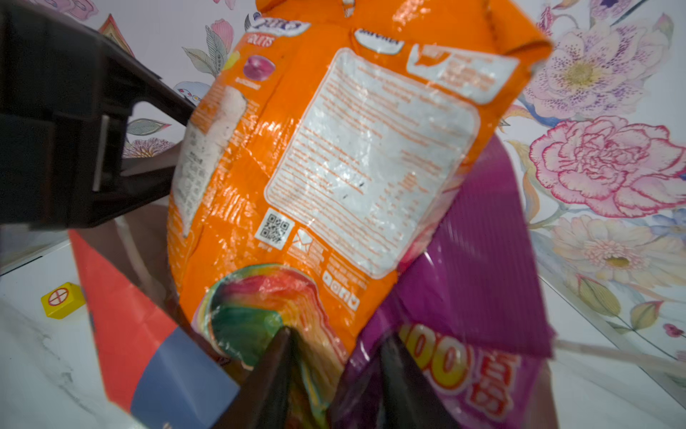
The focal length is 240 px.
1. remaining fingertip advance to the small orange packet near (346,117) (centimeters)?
2.7
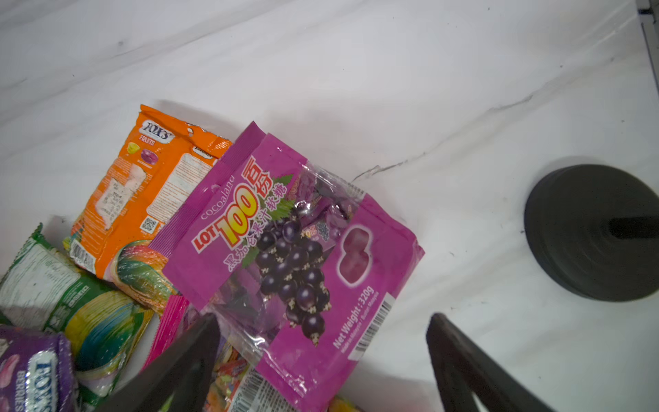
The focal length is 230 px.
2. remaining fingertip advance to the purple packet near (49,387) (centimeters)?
2.3
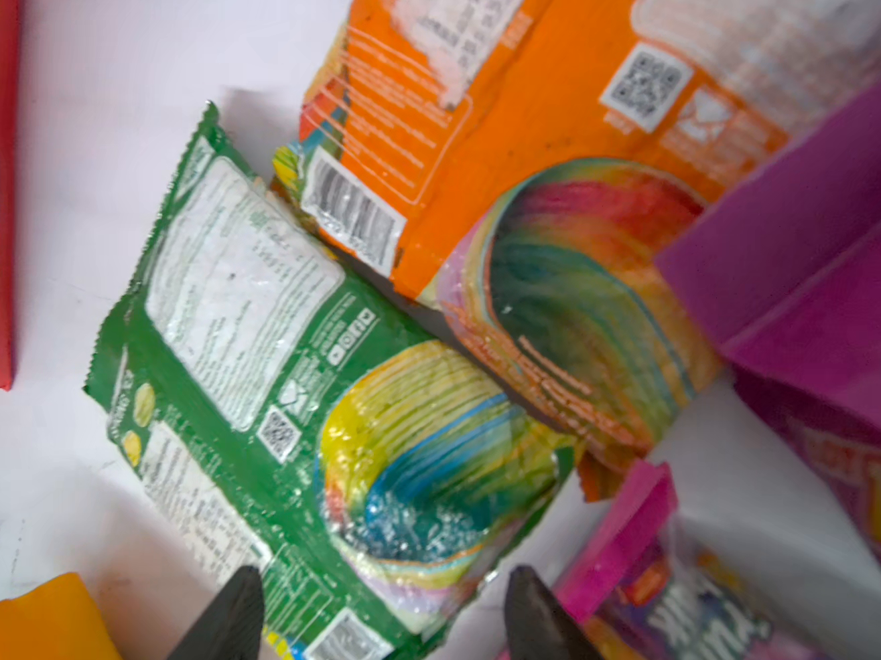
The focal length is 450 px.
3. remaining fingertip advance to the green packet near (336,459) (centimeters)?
3.3
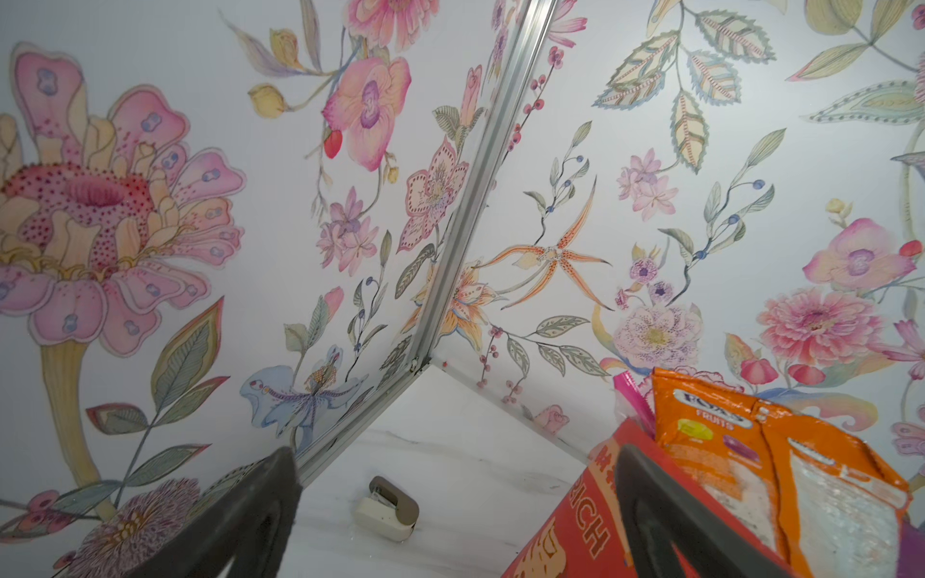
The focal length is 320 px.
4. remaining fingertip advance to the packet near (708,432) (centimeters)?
5.9
